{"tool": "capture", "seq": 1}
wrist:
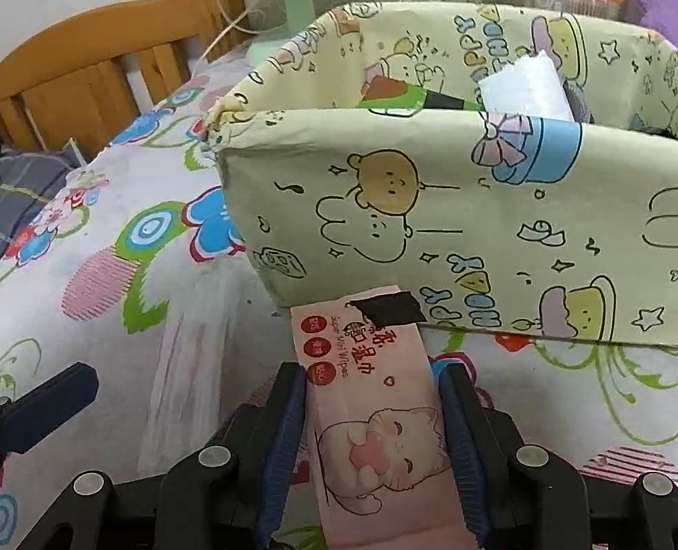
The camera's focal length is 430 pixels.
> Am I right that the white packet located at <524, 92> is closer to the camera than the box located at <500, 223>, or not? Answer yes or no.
No
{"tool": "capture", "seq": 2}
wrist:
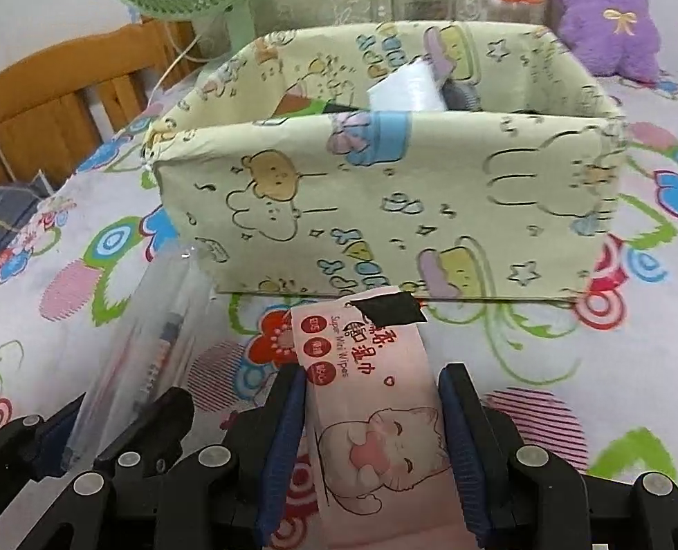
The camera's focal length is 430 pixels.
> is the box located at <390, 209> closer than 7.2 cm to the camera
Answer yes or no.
No
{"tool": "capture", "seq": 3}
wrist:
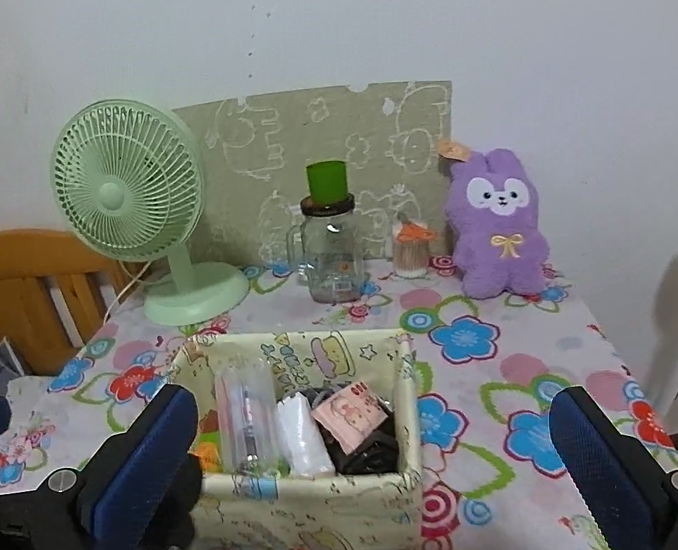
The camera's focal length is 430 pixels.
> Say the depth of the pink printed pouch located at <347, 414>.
30.2 cm
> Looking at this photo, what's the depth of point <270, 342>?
36.1 cm
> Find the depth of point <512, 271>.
53.8 cm
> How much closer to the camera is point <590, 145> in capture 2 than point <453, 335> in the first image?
4.9 cm
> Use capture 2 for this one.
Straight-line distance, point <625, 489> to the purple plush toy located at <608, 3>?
52.3 cm
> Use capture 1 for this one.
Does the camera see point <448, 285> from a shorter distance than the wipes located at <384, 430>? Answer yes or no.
No
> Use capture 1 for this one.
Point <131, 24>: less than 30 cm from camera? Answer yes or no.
No
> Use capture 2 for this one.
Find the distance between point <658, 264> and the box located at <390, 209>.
16.3 cm
